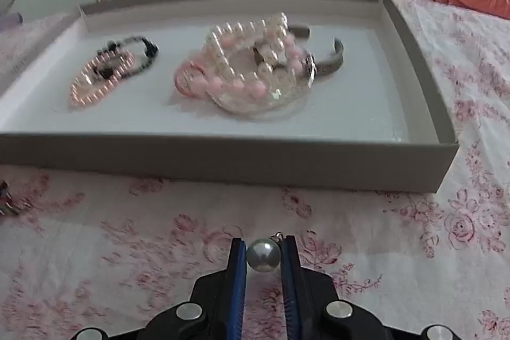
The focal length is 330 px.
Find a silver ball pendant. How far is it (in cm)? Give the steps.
Position in the image: (262, 255)
Edge pixels: (263, 238), (263, 272)
Apparent size = 272 - 238 = 34 px
Physical size ≈ 1.3 cm
Distance from the camera = focal length × physical size / apparent size = 330 × 1.3 / 34 = 12.6 cm
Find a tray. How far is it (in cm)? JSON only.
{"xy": [371, 126], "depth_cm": 18.2}
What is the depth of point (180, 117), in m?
0.198
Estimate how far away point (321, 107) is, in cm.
19.5
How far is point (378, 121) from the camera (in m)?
0.183
